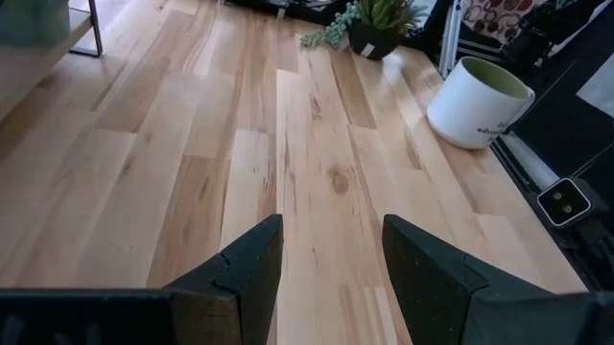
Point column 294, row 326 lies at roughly 21.0cm from the camera.
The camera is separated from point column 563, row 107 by 202.1cm.
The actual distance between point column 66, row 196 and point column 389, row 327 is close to 25.7cm.
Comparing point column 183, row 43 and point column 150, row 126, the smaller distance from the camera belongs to point column 150, row 126.
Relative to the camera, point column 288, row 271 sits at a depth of 23.6cm.
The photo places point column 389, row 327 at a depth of 22.7cm.
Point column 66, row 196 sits 22.8cm from the camera.
